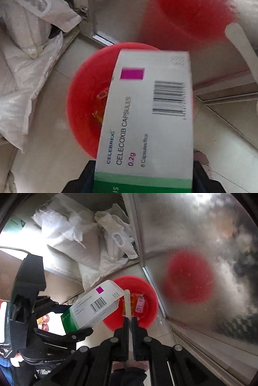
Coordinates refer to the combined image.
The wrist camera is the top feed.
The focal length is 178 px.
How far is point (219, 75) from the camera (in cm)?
32.1
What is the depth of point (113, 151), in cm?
9.1
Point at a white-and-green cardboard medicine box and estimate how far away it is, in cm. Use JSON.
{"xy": [149, 137], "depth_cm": 9.3}
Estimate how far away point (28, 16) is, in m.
0.245
